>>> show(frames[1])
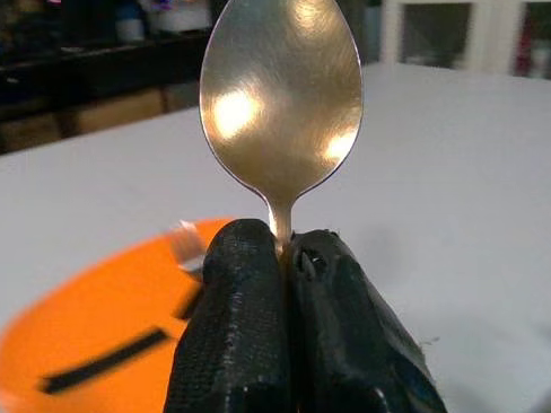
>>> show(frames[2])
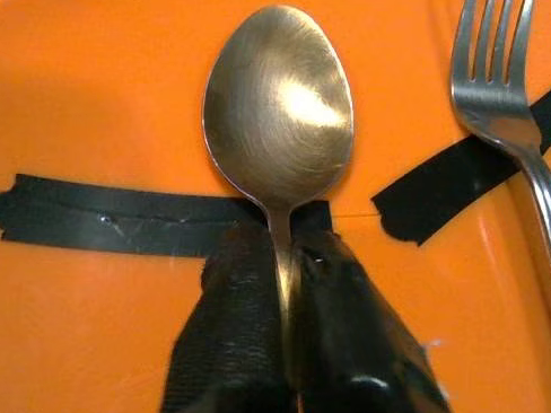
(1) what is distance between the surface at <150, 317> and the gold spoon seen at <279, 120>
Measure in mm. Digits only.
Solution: 55
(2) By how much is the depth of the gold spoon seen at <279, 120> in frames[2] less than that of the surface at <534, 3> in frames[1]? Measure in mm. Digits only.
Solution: 936
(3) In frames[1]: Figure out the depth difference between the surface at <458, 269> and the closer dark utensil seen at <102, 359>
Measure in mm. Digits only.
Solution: 72
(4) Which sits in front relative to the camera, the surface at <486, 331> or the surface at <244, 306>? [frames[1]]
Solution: surface at <244, 306>
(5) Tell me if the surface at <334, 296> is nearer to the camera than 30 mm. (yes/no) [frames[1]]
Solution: No
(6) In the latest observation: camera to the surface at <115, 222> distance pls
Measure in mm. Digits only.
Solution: 107
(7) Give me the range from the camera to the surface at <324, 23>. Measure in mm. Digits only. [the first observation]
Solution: 116
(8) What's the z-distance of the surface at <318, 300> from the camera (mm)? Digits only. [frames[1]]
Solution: 70
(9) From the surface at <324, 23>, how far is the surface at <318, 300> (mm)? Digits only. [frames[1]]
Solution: 76
